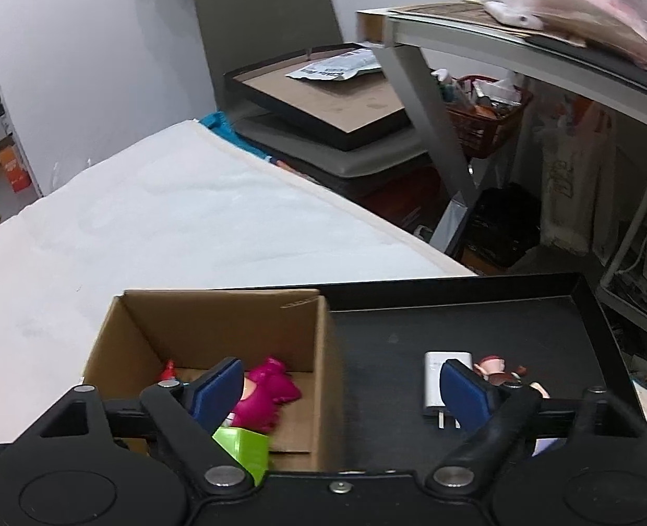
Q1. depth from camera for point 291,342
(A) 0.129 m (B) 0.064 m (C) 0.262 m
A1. C

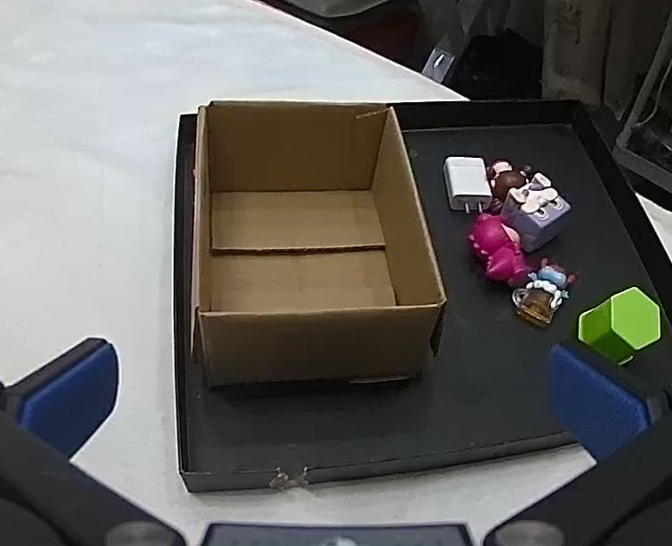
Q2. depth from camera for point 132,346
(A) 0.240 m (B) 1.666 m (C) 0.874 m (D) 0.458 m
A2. D

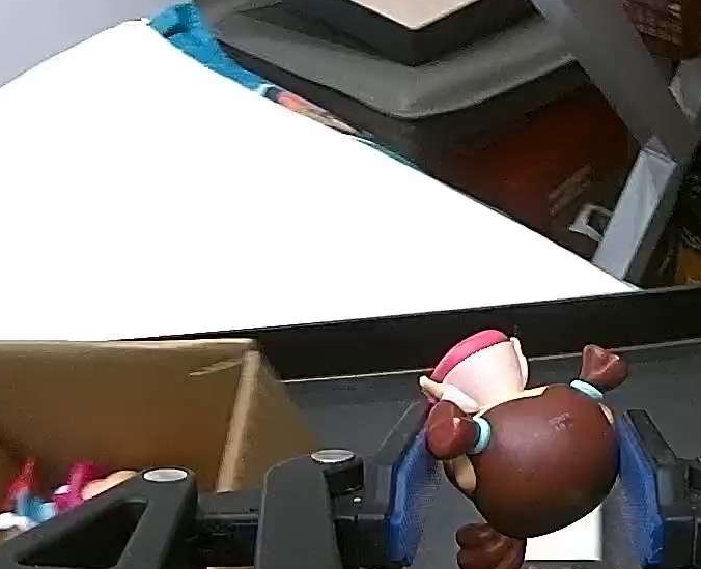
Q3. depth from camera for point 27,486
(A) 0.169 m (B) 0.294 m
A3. B

